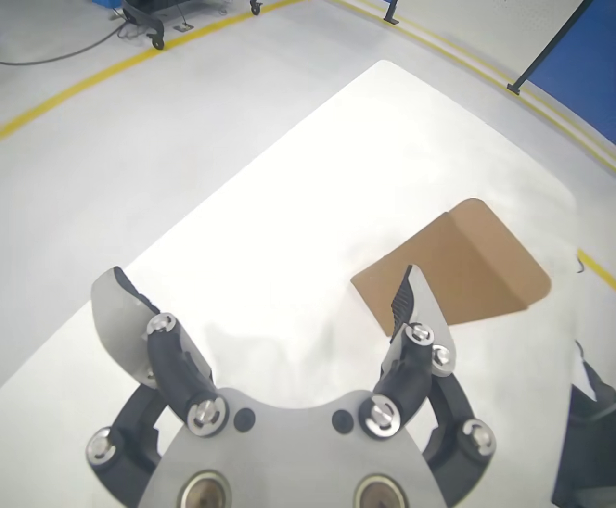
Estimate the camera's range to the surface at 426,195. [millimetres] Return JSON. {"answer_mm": 391}
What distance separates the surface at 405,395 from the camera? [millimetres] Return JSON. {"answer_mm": 67}
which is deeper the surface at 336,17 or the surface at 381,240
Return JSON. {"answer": "surface at 336,17"}
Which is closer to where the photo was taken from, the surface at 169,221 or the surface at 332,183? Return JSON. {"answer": "surface at 332,183"}
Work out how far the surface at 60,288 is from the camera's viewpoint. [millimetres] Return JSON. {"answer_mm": 800}
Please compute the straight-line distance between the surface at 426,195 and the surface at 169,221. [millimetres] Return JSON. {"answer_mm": 951}
